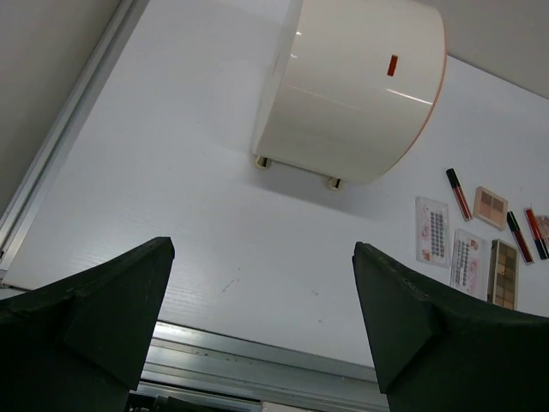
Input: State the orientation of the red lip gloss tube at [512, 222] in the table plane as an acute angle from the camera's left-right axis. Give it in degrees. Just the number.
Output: 75
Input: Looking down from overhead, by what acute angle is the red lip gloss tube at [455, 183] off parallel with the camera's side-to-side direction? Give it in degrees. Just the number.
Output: 75
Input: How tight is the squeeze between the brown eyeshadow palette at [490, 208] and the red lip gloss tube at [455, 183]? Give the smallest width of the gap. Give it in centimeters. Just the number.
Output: 0.9
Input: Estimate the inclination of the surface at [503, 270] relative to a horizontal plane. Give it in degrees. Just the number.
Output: 1
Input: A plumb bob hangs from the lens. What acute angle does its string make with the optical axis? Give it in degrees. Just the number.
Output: 26
